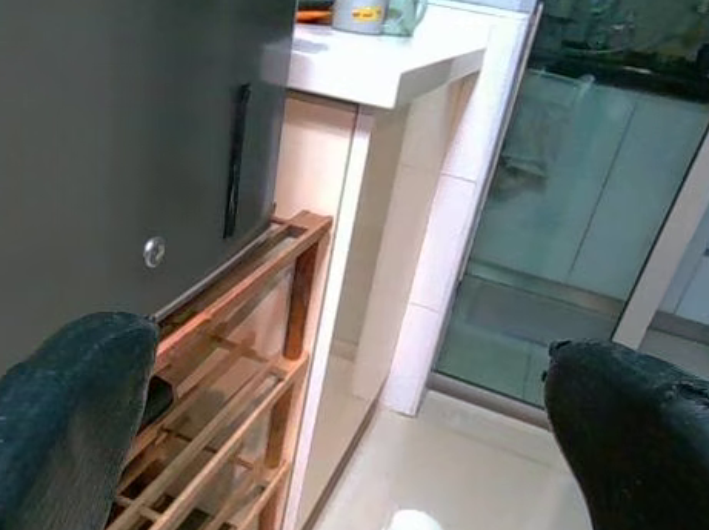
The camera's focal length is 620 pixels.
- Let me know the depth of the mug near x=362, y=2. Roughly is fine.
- roughly 93cm
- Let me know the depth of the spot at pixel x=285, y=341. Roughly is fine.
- roughly 74cm
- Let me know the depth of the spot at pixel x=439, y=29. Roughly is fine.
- roughly 106cm
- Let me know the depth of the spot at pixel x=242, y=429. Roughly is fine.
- roughly 64cm
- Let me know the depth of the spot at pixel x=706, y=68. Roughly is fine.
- roughly 113cm
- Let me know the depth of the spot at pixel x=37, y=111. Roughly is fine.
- roughly 28cm
